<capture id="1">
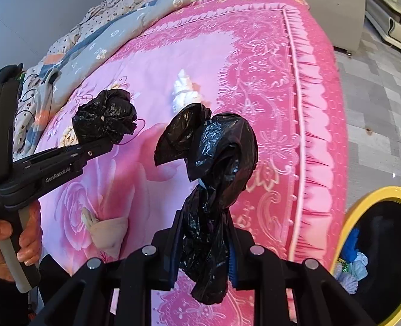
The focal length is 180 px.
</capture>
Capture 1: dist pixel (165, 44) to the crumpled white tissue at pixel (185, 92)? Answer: Approximately 11.0 inches.
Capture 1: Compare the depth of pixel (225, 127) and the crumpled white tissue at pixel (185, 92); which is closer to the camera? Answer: Pixel (225, 127).
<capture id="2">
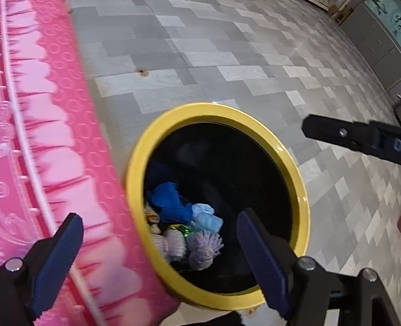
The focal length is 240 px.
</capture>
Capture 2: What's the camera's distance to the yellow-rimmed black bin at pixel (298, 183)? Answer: Approximately 14.4 inches.
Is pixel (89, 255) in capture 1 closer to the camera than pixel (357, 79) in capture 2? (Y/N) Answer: Y.
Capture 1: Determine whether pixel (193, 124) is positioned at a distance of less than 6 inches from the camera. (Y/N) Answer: Y.
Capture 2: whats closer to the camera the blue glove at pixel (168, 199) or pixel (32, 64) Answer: Pixel (32, 64).
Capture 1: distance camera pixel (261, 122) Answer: Approximately 8.8 inches.
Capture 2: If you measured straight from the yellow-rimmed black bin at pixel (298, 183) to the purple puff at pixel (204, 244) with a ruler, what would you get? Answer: Approximately 7.4 inches.
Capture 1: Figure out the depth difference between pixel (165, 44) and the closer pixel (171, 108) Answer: Approximately 4.6 inches.
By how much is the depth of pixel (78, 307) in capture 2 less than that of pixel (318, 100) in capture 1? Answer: 3.6 inches.
